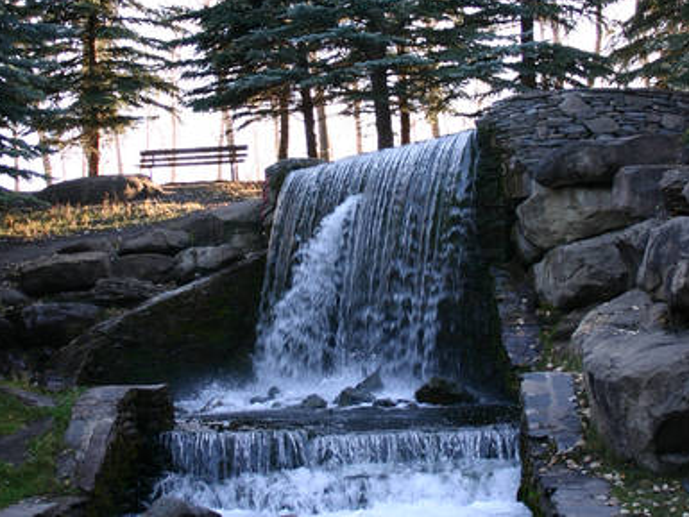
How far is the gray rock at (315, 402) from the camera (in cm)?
875.4
